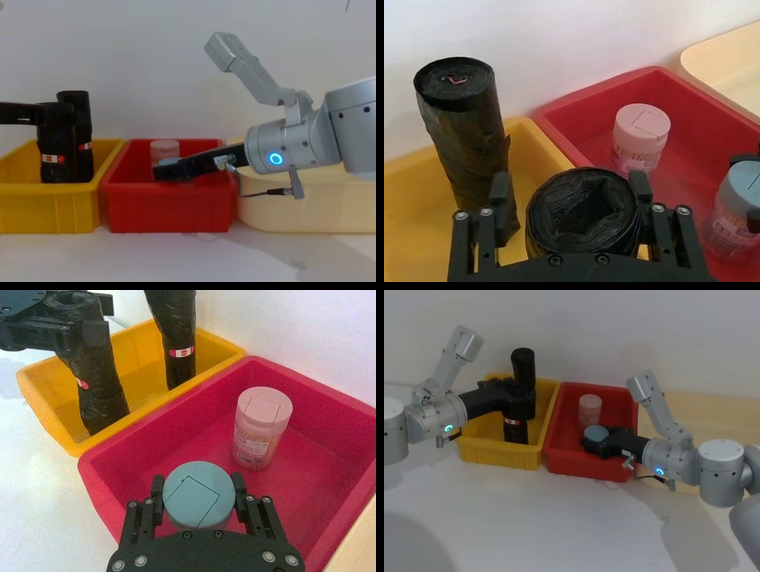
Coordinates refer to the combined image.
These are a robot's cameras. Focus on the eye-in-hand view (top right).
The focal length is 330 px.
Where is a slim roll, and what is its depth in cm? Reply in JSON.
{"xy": [462, 140], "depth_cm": 20.0}
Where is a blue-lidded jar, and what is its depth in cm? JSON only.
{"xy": [755, 189], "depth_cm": 24.7}
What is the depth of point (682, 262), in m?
0.132
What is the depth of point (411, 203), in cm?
30.3
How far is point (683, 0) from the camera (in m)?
0.381
